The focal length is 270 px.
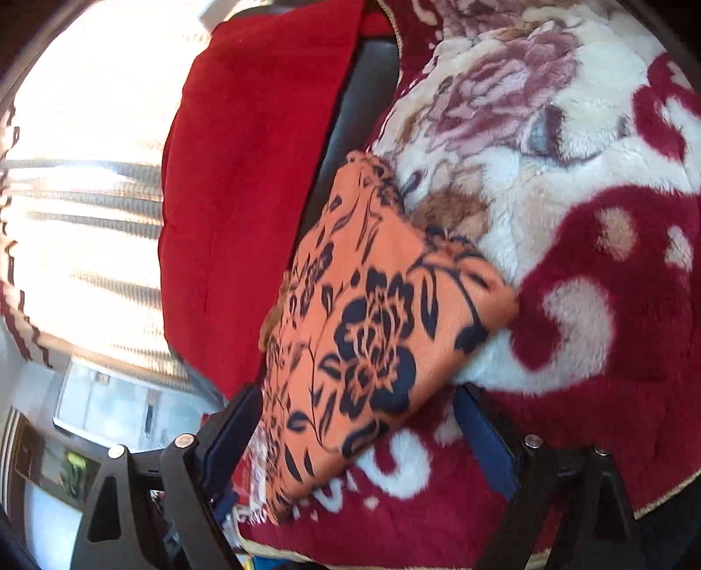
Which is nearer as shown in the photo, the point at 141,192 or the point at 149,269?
the point at 141,192

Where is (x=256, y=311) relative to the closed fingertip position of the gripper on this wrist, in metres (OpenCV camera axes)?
(-0.239, -0.023, 0.497)

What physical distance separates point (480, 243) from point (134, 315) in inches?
57.34

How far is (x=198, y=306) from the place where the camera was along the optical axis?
72.6cm

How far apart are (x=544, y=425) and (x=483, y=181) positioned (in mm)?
118

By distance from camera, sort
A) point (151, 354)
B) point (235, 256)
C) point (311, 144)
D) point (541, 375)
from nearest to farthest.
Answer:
point (541, 375)
point (311, 144)
point (235, 256)
point (151, 354)

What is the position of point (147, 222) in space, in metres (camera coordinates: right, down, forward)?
(-0.790, -0.316, 0.765)

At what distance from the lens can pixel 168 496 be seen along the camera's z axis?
0.042m

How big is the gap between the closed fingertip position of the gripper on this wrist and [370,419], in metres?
0.021

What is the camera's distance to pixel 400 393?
11.1cm

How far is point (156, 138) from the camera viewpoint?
1.901 feet

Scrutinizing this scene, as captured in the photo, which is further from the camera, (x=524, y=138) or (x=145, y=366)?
(x=145, y=366)

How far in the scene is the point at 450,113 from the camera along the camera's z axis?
0.152m

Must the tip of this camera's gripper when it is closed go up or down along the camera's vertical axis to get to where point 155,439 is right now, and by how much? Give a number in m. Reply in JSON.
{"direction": "down", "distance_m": 0.723}

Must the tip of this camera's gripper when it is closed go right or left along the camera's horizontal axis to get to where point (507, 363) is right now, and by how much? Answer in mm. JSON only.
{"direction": "right", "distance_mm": 59}

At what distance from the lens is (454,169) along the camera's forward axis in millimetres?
142

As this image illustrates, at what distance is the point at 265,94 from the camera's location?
0.375 m

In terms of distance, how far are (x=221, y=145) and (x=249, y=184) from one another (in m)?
0.125

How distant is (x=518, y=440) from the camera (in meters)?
0.065

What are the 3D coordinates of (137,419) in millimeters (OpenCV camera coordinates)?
(-1256, 658, 1069)

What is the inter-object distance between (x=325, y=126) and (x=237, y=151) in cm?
20.9

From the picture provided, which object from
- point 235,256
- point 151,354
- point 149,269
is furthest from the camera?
point 151,354

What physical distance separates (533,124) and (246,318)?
0.685 metres

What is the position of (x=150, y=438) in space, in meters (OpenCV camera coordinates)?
(-1.160, 0.751, 1.059)

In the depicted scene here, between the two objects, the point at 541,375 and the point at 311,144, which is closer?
the point at 541,375

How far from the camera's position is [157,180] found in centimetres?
67.5

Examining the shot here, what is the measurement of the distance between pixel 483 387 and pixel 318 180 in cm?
43.5
